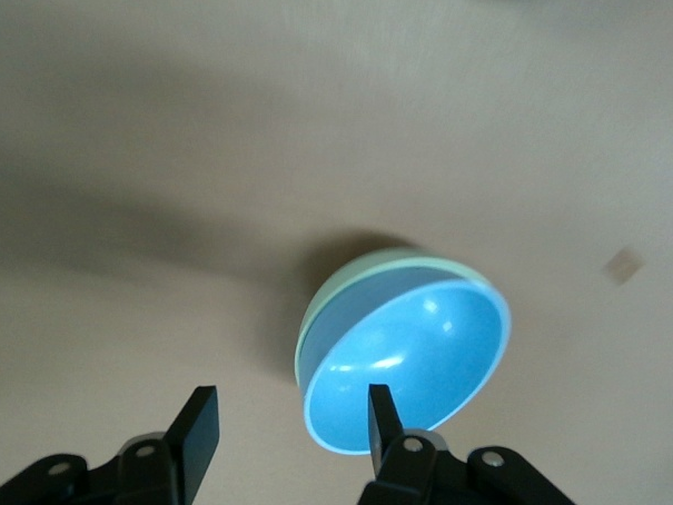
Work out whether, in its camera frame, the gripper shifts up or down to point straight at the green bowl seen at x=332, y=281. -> up
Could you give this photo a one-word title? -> Bowls
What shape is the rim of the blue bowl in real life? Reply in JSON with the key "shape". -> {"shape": "round"}
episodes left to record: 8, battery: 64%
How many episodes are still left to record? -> 8 episodes
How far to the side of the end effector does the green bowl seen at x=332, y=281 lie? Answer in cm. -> 1.7 right
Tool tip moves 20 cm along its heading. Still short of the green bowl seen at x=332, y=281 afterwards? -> nope
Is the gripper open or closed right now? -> The gripper is open.
